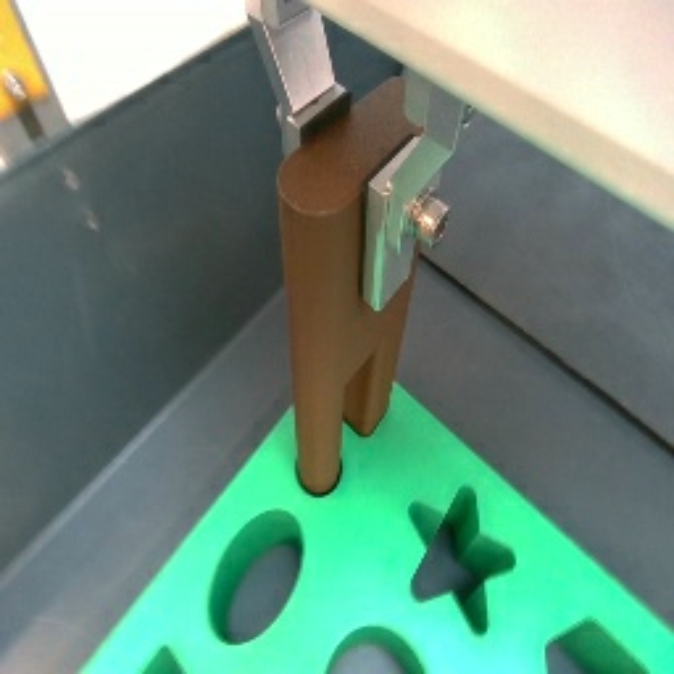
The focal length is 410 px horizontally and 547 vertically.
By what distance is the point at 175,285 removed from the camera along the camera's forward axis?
0.283 metres

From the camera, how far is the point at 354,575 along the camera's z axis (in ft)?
0.684

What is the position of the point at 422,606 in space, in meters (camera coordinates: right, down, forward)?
(0.046, 0.100, 0.202)

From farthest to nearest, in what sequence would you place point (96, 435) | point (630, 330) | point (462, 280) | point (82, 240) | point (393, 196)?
point (462, 280) > point (630, 330) > point (96, 435) > point (82, 240) > point (393, 196)

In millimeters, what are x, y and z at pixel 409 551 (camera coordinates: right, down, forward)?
(42, 84, 214)

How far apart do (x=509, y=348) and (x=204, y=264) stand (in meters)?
0.244

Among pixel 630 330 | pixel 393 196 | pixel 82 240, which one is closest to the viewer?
pixel 393 196

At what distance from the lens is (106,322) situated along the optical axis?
25.6 cm

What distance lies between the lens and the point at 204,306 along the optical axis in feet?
1.005

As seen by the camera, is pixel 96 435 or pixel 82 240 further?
pixel 96 435

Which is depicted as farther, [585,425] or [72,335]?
[585,425]

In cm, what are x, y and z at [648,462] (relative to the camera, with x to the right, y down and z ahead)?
(22.7, 6.7, 28.9)

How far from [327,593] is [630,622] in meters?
0.147

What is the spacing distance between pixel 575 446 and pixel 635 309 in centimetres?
8.6

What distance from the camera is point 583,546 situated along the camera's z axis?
0.263m

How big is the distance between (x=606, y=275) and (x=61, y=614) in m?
0.402

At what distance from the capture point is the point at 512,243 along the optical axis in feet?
1.092

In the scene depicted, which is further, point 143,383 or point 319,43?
point 143,383

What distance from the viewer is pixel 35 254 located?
0.713ft

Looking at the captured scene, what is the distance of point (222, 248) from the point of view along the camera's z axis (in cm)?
30.3

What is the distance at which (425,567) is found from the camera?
9.96 inches

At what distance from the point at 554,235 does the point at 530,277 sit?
0.029 meters

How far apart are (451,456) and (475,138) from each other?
213mm
